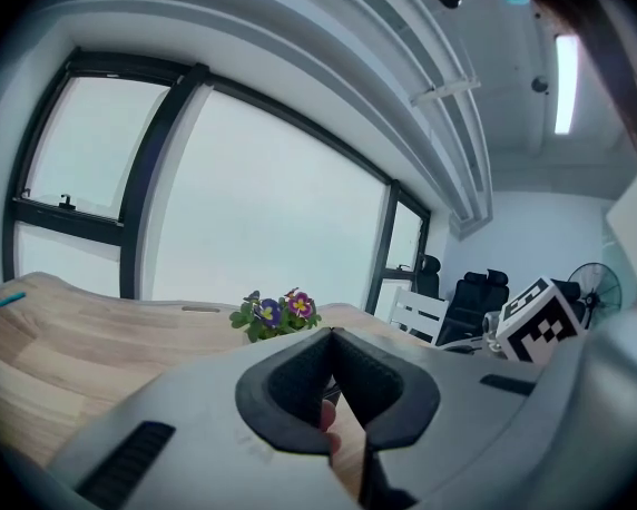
Is the camera more than 1 m away from the point at [472, 247]? Answer: yes
How far from the point at [472, 247] is the point at [425, 263]? Tell me briefly. Answer: Roughly 1.83 m.
The point at [441, 264] or the point at [224, 182], farther from camera? Tell me briefly. Answer: That's the point at [441, 264].
Measure the straight-line distance from the point at [471, 221] to the point at [441, 264]. Tell me briefly. Answer: I'd say 1.29 m.
Can you tell how far the point at [425, 263] is from the camera? Tell me briefly. Answer: Close to 1.22 m.
Tell me which of the point at [471, 221] and the point at [238, 221] sits nearer to the lens. Tell me briefly. Answer: The point at [238, 221] is closer to the camera.
